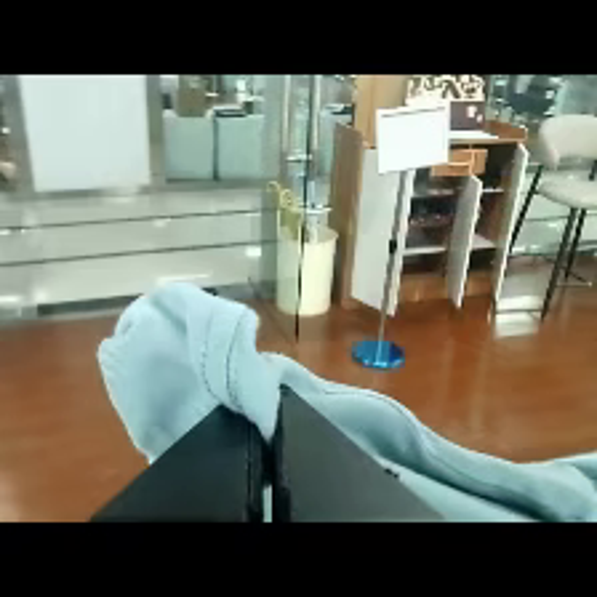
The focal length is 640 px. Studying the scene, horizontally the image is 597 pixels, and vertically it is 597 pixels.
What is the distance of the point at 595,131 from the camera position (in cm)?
263.7

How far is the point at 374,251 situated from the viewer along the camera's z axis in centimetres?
243.3

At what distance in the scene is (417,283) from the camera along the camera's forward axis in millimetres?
2624

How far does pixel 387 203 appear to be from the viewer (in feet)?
7.731

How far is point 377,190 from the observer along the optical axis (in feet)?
7.664

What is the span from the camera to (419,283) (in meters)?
2.628
